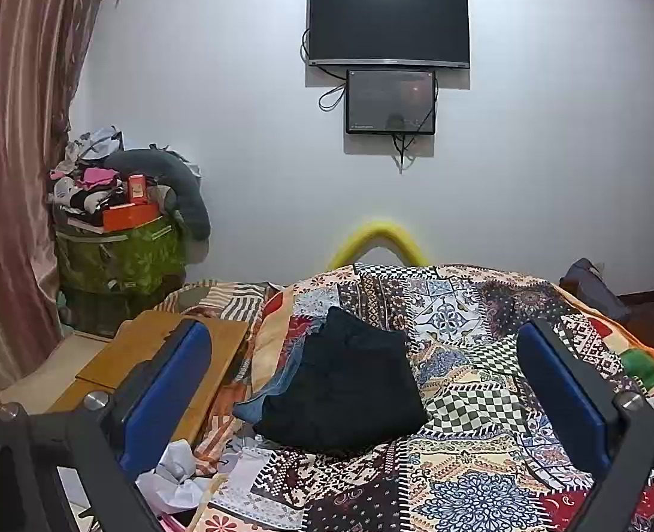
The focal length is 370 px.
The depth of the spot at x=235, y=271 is 6.3 feet.
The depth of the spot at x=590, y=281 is 5.1 feet.
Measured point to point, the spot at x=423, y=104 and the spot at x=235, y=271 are 4.1 feet apart.
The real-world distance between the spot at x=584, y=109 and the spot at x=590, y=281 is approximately 3.0 feet.
